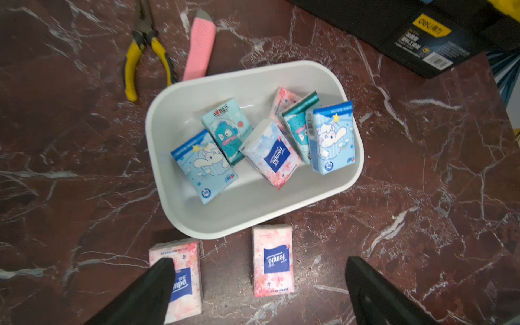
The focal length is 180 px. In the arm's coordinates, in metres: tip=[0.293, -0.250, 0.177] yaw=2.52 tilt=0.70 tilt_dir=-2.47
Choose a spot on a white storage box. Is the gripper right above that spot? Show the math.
White storage box: at (239, 207)
Going straight down, the gripper lands at: (238, 233)
Gap right in the image ≈ 0.006 m
Gap up in the image ≈ 0.024 m
Image right, in the arm's axes = (cos(yaw), sin(yaw)) = (cos(2.52), sin(2.52)) = (-0.813, 0.582)
Image up, in the arm's axes = (-sin(yaw), cos(yaw)) = (-0.582, -0.813)
Move = gap right × image right + gap up × image up = 0.006 × (-0.813, 0.582) + 0.024 × (-0.582, -0.813) = (-0.019, -0.016) m
New position = tip + move = (0.293, -0.250) + (-0.019, -0.016) = (0.274, -0.266) m
Distance to move = √((-0.019)² + (-0.016)²) = 0.025 m
Lined up (within 0.02 m)? 0.025 ≥ 0.02, so no
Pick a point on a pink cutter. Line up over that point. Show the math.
Pink cutter: at (199, 48)
Going straight down, the gripper lands at: (238, 233)
Gap right in the image ≈ -0.056 m
Gap up in the image ≈ 0.240 m
Image right, in the arm's axes = (cos(yaw), sin(yaw)) = (cos(2.52), sin(2.52)) = (-0.813, 0.582)
Image up, in the arm's axes = (-sin(yaw), cos(yaw)) = (-0.582, -0.813)
Move = gap right × image right + gap up × image up = -0.056 × (-0.813, 0.582) + 0.240 × (-0.582, -0.813) = (-0.094, -0.228) m
New position = tip + move = (0.293, -0.250) + (-0.094, -0.228) = (0.199, -0.478) m
Distance to move = √((-0.094)² + (-0.228)²) = 0.247 m
Already lined up (within 0.02 m)? 0.247 ≥ 0.02, so no
